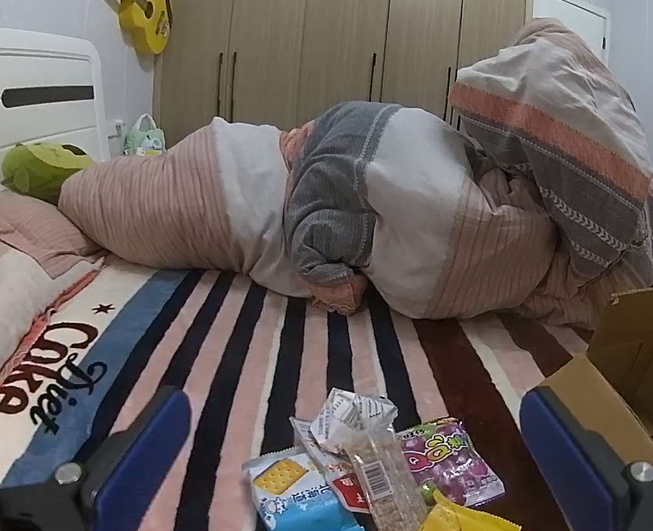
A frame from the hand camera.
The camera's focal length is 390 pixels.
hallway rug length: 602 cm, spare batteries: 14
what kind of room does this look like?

it looks like a bedroom with a row of wooden cabinets at the back.

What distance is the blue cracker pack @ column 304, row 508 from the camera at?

Roughly 254 mm.

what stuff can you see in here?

snack packs, a quilt, a cardboard box, plush toys, cabinets

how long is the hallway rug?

602 cm

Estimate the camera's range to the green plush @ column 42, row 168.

693 mm.

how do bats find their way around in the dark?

most of them use echolocation, making sounds and listening for the echoes.

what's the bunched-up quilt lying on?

the striped bed

